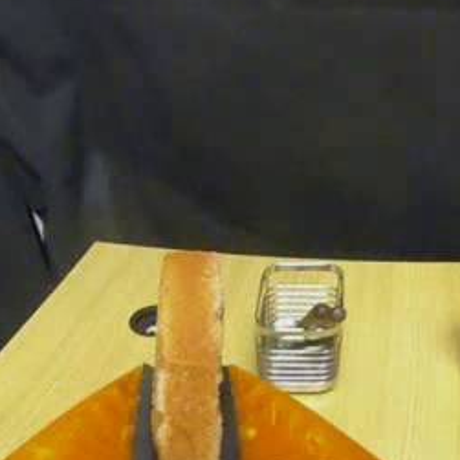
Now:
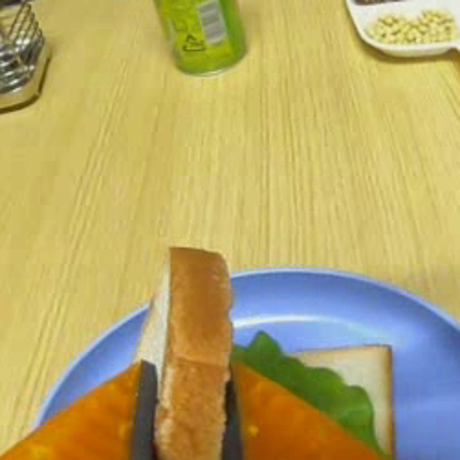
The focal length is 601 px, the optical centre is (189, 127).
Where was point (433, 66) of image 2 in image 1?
out of view
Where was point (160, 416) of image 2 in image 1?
on the gripper
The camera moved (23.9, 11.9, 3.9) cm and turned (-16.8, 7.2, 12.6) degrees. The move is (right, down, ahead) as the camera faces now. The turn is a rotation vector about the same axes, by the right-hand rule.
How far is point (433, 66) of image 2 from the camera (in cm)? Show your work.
In image 1: out of view, so can't triangulate
Estimated depth ≈ 41.9 cm
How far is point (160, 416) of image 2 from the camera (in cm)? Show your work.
In image 1: it moves with the camera, so can't triangulate
Estimated depth ≈ 11.1 cm
